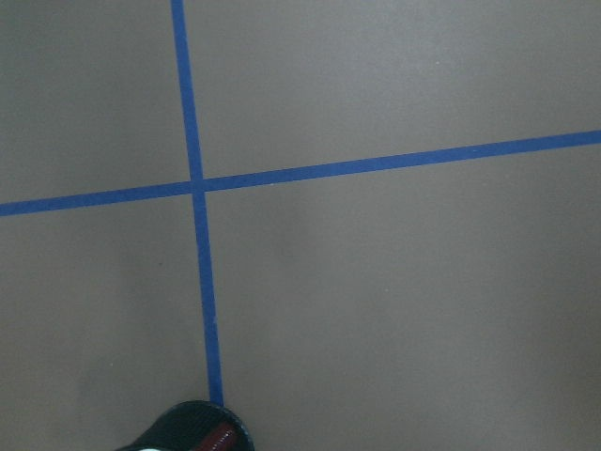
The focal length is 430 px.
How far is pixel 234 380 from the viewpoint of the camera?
31.9 cm

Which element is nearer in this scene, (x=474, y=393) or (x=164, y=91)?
(x=474, y=393)

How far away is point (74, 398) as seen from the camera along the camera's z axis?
32.3 cm

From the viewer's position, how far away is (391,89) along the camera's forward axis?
33.9 centimetres

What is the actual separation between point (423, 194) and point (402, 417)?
0.537 ft

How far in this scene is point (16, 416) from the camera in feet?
1.063

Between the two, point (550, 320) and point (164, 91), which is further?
point (164, 91)

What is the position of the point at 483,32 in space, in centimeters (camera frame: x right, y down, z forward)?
(14.4, -15.1, 34.1)

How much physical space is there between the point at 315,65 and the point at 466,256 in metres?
0.188

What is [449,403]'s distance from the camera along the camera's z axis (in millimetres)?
309

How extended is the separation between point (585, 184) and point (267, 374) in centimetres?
27.6

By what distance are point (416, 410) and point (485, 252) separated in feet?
0.410

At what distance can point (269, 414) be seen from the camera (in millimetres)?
315

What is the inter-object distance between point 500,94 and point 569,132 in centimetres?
5.9

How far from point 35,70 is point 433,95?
0.324 meters

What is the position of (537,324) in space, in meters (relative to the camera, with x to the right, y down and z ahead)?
(0.171, 0.073, 0.313)

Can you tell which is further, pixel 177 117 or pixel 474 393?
pixel 177 117

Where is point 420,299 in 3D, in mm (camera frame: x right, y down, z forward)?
(88, 55, 319)

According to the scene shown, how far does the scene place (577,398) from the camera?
30.5 centimetres

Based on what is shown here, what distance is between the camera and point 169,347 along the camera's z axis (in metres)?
0.324

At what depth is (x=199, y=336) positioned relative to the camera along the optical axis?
0.324 m
